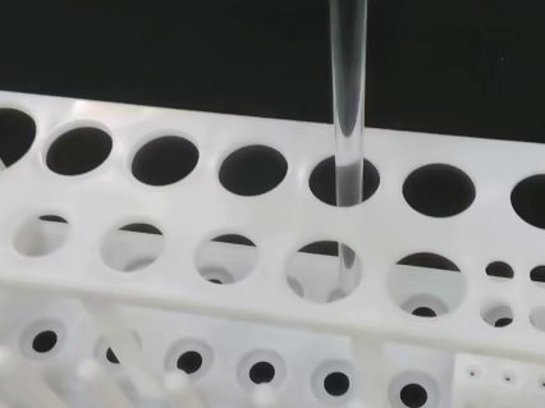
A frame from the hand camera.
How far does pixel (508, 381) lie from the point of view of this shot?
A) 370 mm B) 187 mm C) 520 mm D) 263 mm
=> D
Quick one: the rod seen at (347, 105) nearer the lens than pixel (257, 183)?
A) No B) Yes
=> B
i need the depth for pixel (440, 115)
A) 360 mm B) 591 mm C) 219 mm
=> A
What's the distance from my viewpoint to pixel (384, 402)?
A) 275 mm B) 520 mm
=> A
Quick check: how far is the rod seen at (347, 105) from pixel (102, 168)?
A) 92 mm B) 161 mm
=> A
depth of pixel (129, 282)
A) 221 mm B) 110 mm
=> A
